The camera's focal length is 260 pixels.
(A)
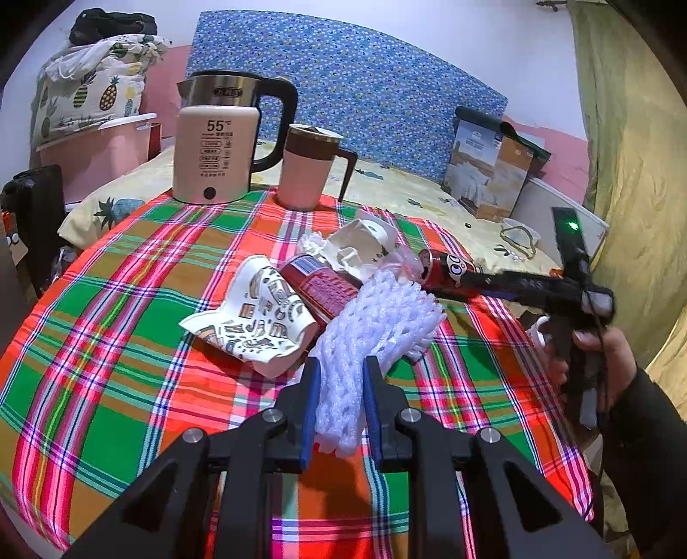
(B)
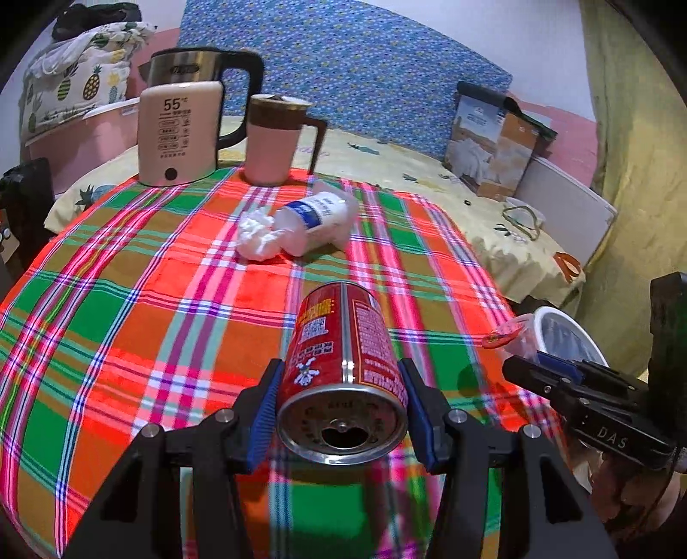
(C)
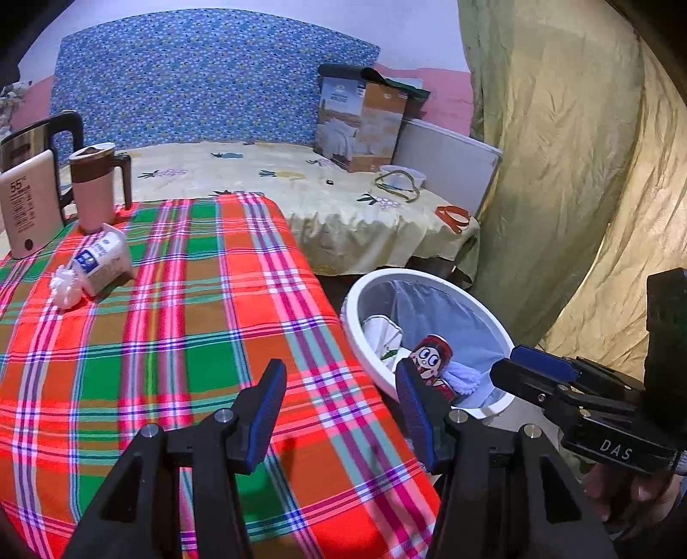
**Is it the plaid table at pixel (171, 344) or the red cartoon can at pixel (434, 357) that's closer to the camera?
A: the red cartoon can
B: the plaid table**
B

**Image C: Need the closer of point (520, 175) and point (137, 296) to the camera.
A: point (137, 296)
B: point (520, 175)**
A

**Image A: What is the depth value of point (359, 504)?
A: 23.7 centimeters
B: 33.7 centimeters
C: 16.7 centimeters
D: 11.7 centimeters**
D

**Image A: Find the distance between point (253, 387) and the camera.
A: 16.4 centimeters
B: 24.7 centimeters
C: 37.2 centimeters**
A

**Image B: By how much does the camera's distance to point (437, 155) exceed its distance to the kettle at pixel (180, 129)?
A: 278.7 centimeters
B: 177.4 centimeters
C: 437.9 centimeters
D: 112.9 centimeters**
D

